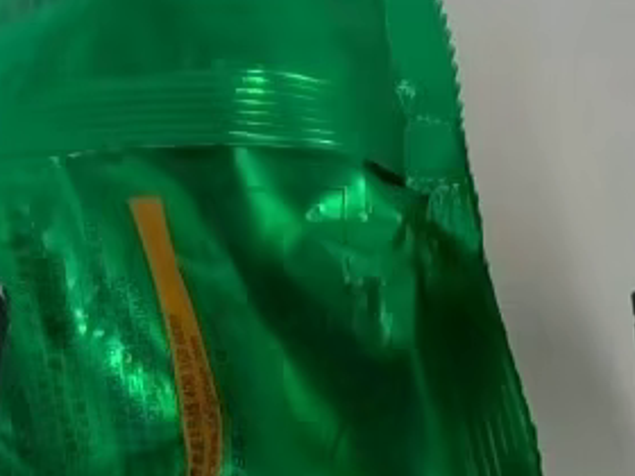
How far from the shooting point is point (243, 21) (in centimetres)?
11.7

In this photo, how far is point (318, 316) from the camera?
0.110 metres

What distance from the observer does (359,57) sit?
0.121 m

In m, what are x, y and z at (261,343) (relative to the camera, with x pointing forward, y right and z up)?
(0.112, -0.007, -0.013)

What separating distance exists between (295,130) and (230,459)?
4.1cm

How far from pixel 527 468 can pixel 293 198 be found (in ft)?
0.140

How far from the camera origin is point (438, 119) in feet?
0.406

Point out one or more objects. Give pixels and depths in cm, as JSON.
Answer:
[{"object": "green snack packet", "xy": [87, 218], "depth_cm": 10.9}]

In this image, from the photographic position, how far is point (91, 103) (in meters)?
0.112

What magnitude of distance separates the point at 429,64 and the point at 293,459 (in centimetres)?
5.9

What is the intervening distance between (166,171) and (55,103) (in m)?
0.017

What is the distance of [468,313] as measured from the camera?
0.113 meters

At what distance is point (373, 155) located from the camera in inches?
4.40

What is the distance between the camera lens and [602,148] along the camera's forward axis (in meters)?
0.141

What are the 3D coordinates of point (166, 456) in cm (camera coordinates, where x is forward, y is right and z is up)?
(11.1, -1.9, -2.7)
